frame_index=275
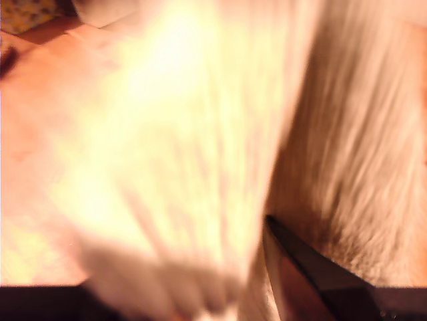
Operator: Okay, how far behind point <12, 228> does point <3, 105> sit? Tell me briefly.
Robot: Close to 127 millimetres.
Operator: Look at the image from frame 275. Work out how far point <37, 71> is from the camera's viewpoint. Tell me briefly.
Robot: 459 millimetres, roughly.
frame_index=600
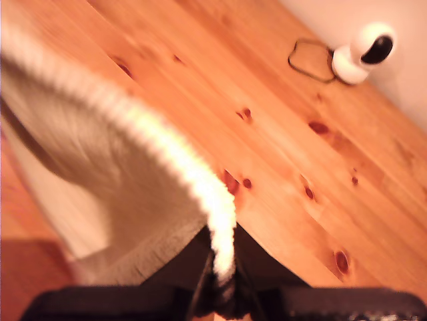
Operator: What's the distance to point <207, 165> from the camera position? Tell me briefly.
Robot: I'd say 446 millimetres.
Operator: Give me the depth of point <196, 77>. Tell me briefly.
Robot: I'd estimate 511 millimetres.
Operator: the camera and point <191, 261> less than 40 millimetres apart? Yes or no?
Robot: No
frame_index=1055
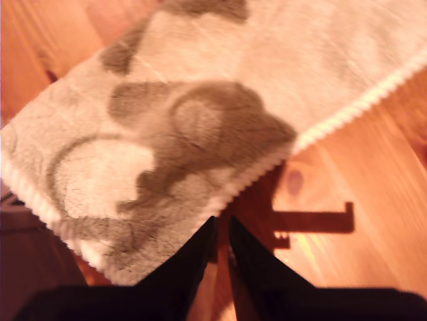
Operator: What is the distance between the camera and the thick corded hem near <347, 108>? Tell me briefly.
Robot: 196 millimetres.
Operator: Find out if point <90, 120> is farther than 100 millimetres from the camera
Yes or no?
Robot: Yes
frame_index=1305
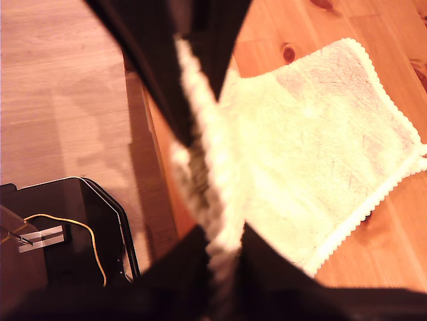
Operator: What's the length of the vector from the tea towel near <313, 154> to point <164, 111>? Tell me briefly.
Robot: About 184 millimetres.
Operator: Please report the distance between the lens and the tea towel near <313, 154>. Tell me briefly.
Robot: I'd say 256 millimetres.
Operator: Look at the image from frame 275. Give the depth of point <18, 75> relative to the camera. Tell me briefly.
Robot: I'd estimate 454 millimetres.
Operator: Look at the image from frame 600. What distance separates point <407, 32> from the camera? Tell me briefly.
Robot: I'd estimate 585 millimetres.
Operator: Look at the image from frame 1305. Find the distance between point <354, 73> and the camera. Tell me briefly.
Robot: Somewhere near 291 millimetres.
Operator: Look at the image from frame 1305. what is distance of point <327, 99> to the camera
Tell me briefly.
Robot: That's 277 millimetres.
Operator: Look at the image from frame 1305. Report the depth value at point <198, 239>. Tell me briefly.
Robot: 106 millimetres, roughly.
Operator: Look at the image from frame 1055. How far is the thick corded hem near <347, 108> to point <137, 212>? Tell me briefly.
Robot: My estimate is 150 millimetres.
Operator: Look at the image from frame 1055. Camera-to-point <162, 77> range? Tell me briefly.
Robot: It's 203 millimetres away.
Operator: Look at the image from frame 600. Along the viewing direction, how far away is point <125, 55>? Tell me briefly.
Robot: Its depth is about 481 millimetres.
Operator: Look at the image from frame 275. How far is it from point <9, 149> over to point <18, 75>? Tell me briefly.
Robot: Straight line: 168 millimetres.
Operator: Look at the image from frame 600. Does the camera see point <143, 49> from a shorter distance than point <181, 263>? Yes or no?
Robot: No
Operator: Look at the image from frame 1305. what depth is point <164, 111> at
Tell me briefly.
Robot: That's 101 millimetres.
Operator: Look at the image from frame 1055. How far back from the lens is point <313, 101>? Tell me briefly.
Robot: About 196 millimetres.
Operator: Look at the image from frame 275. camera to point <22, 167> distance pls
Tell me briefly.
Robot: 326 millimetres from the camera.
